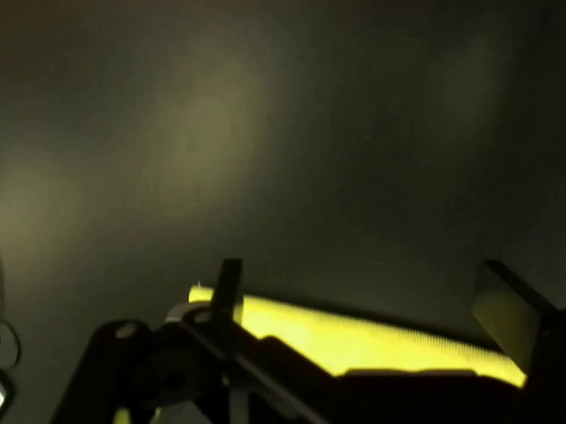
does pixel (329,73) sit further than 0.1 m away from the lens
yes
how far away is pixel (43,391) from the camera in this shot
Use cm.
52.7 cm
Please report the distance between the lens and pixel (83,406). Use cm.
8.2 cm
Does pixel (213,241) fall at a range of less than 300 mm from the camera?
no
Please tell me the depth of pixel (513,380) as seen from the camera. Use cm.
28.8 cm
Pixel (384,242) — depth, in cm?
31.9 cm
